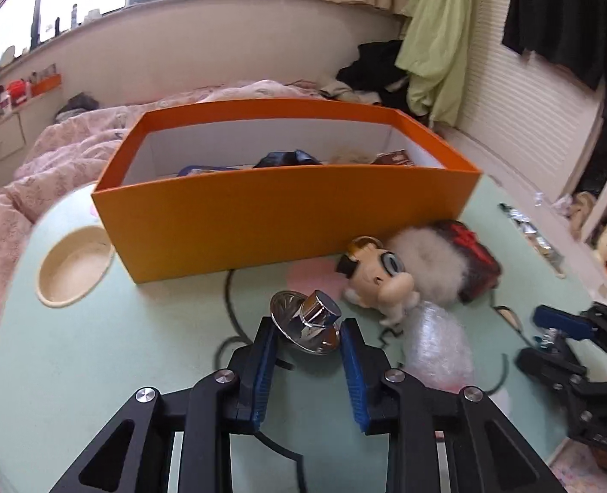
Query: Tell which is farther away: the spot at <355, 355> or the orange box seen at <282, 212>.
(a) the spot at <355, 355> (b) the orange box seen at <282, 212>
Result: b
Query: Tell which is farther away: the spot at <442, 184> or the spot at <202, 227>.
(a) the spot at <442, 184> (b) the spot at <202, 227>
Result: a
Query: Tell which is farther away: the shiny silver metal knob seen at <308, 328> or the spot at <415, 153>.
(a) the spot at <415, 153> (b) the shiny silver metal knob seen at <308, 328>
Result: a
